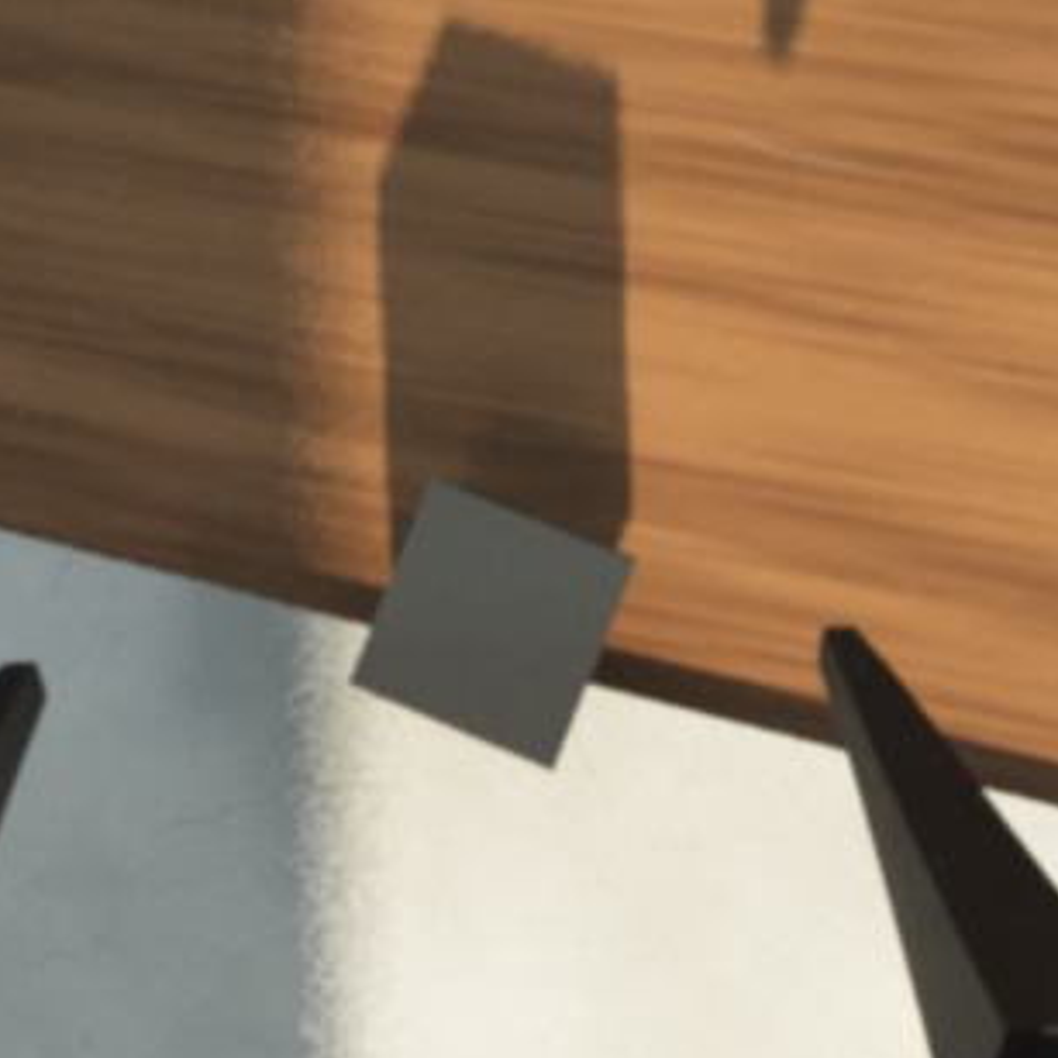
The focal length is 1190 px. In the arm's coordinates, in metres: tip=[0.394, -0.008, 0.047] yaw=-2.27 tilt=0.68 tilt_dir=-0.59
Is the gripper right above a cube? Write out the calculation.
Cube: at (494, 622)
Going straight down, the gripper lands at: (444, 651)
Error right in the picture ~ 0.007 m
Error up in the picture ~ 0.003 m
Picture right, in the arm's axes = (cos(yaw), sin(yaw)) = (cos(-2.27), sin(-2.27)) = (-0.644, -0.765)
Picture up, in the arm's axes = (-sin(yaw), cos(yaw)) = (0.765, -0.644)
Move = error right * picture right + error up * picture up = 0.007 * (-0.644, -0.765) + 0.003 * (0.765, -0.644) = (-0.002, -0.007) m
New position = tip + move = (0.394, -0.008) + (-0.002, -0.007) = (0.392, -0.015) m
Distance to move = sqrt((-0.002)**2 + (-0.007)**2) = 0.007 m
Lined up (within 0.02 m)? 0.007 < 0.02, so yes
